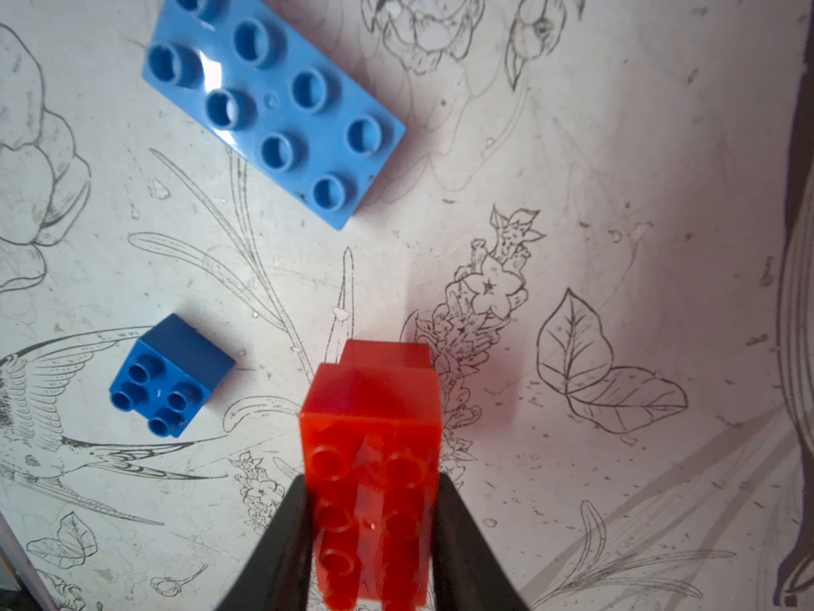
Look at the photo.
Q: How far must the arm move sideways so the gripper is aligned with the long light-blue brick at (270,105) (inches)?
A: Left by 1 inch.
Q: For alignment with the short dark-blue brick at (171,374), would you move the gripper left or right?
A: Left.
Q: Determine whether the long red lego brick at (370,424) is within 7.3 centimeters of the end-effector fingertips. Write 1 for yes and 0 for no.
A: 1
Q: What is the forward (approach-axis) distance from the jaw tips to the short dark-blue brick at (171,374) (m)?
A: 0.04 meters.
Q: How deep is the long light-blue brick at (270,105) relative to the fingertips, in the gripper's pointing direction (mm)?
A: 36 millimeters.
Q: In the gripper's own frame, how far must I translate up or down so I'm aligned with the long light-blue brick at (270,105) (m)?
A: The gripper should go 0.09 meters up.
